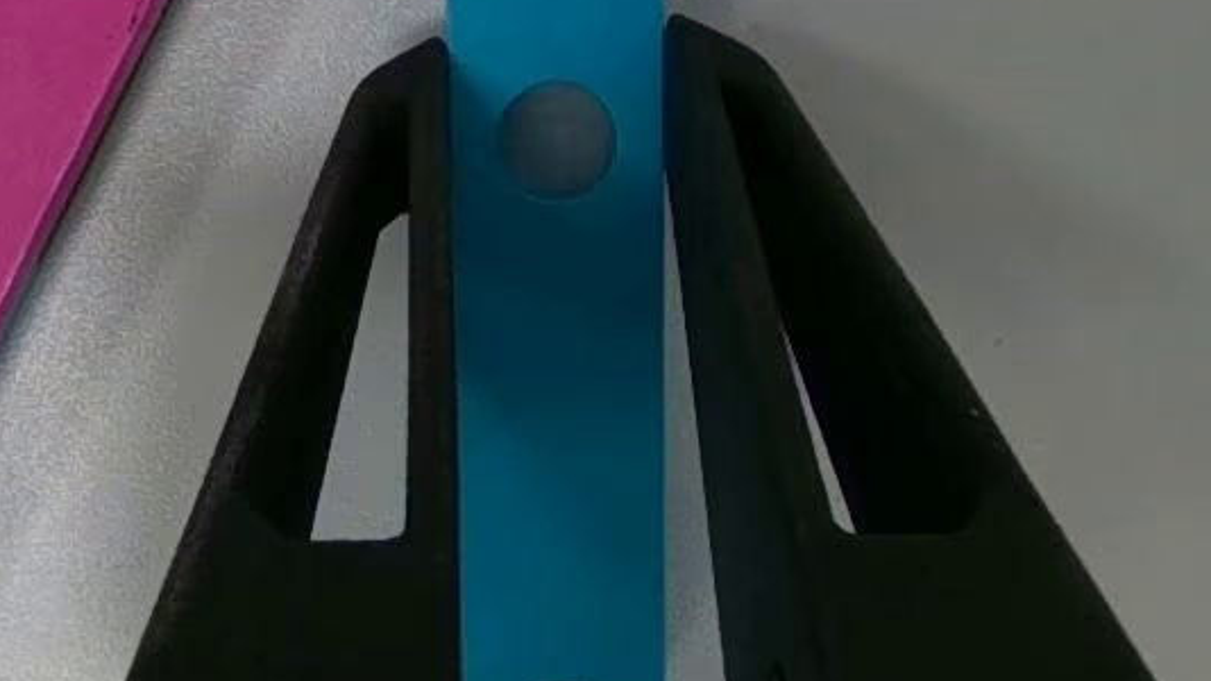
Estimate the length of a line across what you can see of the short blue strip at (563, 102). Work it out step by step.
Actual size ≈ 1.7 cm
Edges: (453, 104), (661, 101)
Apparent size = sqrt((661 - 453)^2 + (104 - 101)^2) = 208 px
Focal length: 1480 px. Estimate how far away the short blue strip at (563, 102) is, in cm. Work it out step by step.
Depth = focal length * actual size / apparent size = 1480 * 1.7 / 208 = 12.1 cm
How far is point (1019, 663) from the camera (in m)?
0.08
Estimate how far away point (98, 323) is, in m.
0.13
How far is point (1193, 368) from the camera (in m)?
0.13
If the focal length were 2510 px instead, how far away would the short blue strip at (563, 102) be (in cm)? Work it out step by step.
Depth = focal length * actual size / apparent size = 2510 * 1.7 / 208 = 20.5 cm
